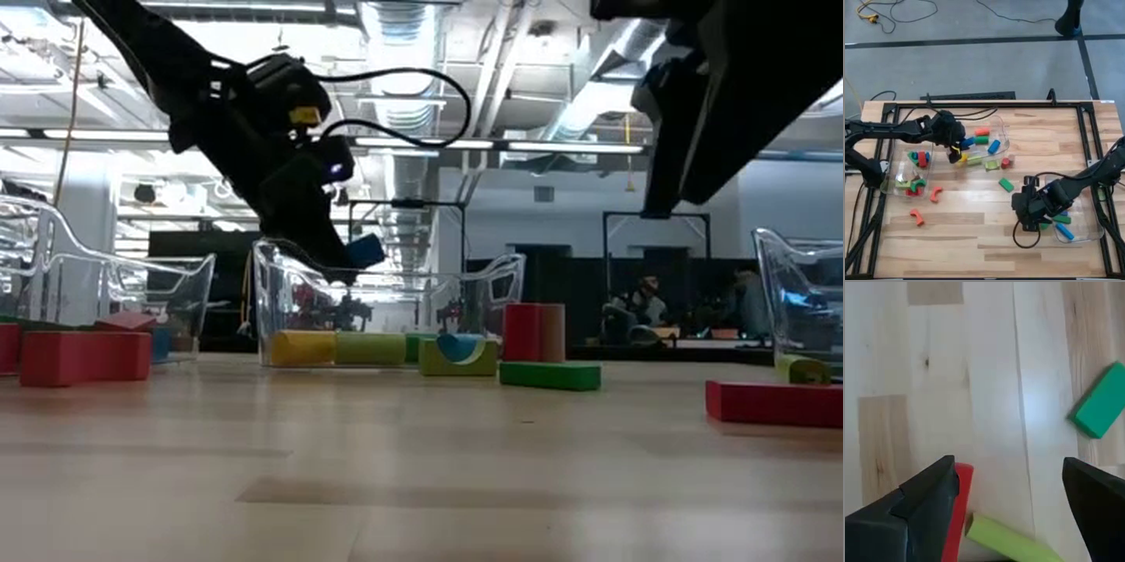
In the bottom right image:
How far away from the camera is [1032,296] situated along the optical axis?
0.218 m

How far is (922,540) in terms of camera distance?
0.218ft

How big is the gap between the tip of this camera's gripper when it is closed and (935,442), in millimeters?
107

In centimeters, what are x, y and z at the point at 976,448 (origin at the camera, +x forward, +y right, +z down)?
(20.5, -0.7, 2.1)

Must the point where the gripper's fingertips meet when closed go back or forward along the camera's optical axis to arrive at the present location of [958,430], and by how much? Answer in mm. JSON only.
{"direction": "forward", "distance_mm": 96}

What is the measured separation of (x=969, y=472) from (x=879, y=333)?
5.26 inches

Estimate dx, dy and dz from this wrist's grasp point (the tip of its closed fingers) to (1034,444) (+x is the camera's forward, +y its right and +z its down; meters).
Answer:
(0.100, 0.029, -0.001)

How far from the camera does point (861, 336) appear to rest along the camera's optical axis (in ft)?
0.668

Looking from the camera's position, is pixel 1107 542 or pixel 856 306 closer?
pixel 1107 542

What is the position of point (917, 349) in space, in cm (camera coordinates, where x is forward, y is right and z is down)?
(20.7, -5.5, -5.9)

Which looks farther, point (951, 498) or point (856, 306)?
point (856, 306)

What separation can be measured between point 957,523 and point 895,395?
11.0 cm

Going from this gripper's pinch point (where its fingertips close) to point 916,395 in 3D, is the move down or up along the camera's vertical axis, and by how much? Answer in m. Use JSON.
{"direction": "up", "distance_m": 0.041}

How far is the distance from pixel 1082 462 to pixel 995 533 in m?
0.107

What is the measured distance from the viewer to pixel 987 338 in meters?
0.212

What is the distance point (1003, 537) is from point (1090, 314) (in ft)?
0.655

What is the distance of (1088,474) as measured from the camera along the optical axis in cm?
8.5

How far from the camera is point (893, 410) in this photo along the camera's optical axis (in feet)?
0.661

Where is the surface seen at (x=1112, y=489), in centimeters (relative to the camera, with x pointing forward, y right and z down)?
(7.3, 3.8, 2.0)

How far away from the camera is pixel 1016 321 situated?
0.706 feet

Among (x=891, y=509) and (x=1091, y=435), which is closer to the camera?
(x=891, y=509)

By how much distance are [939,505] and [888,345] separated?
0.165m

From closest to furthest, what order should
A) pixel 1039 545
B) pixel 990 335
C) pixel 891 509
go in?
pixel 891 509 → pixel 1039 545 → pixel 990 335

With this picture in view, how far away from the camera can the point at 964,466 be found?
0.193 metres

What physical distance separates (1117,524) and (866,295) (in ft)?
0.762

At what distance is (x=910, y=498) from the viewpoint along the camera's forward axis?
68 millimetres

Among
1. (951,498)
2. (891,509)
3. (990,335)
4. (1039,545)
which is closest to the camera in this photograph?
(891,509)
